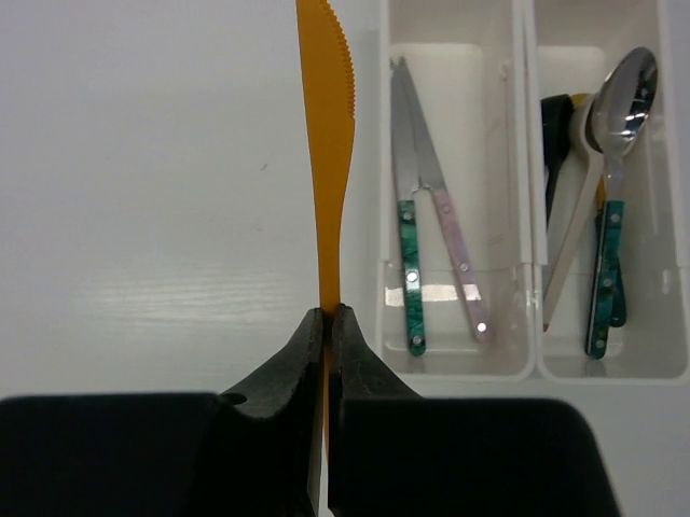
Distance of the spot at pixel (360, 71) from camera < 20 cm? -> no
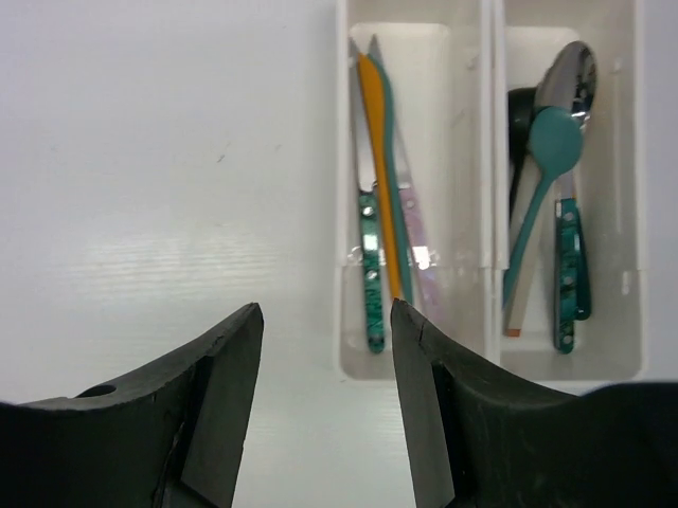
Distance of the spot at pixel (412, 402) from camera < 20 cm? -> yes
